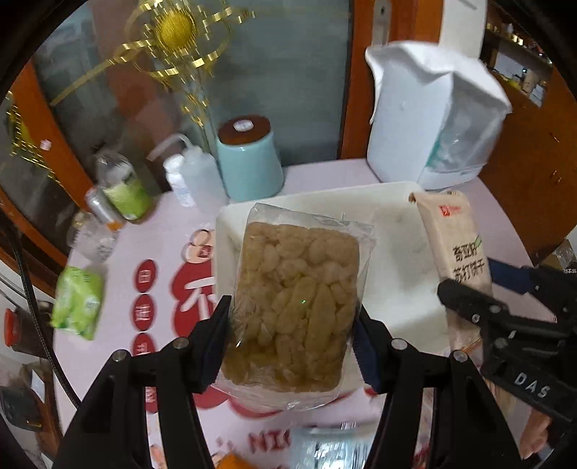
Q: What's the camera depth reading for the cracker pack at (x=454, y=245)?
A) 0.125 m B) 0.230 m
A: A
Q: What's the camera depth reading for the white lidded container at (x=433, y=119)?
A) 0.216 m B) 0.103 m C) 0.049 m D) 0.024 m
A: A
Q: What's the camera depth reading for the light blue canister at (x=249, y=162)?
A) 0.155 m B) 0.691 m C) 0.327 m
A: C
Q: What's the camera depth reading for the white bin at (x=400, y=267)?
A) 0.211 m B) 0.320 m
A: B
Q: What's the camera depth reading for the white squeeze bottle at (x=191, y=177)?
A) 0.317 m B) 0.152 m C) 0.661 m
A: A
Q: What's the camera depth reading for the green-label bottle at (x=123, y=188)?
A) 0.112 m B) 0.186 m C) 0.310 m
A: C
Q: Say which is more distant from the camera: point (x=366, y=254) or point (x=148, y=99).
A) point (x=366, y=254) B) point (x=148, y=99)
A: B
